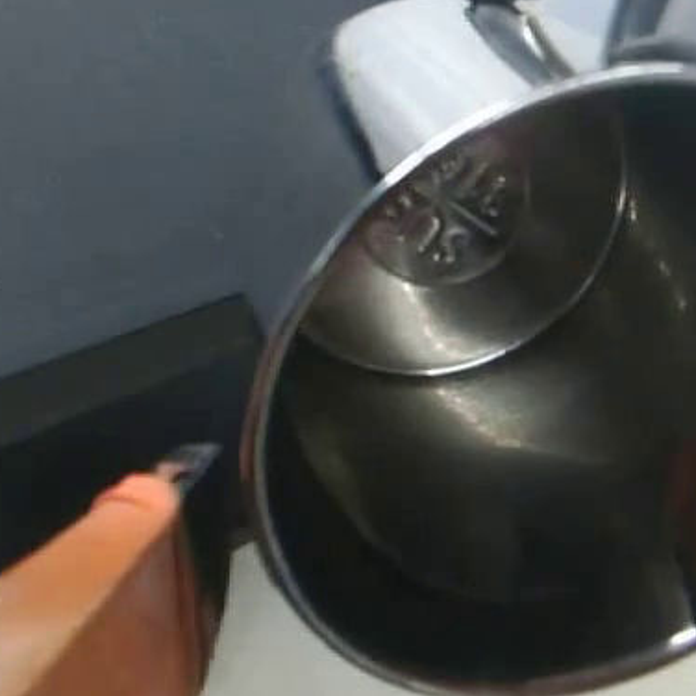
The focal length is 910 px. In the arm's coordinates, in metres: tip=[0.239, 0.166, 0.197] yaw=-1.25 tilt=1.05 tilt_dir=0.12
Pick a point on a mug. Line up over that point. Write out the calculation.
Mug: pixel (493, 415)
Where the gripper would land: (419, 565)
Error right in the picture ≈ 0.012 m
Error up in the picture ≈ 0.028 m
Picture right, in the arm's axes = (cos(yaw), sin(yaw)) = (cos(-1.25), sin(-1.25)) = (0.315, -0.949)
Picture up, in the arm's axes = (-sin(yaw), cos(yaw)) = (0.949, 0.315)
Move = error right * picture right + error up * picture up = 0.012 * (0.315, -0.949) + 0.028 * (0.949, 0.315) = (0.030, -0.003) m
New position = tip + move = (0.239, 0.166) + (0.030, -0.003) = (0.269, 0.163) m
Length of the move = sqrt(0.030^2 + (-0.003)^2) = 0.030 m
Lined up already (within 0.02 m)? 0.030 >= 0.02, so no
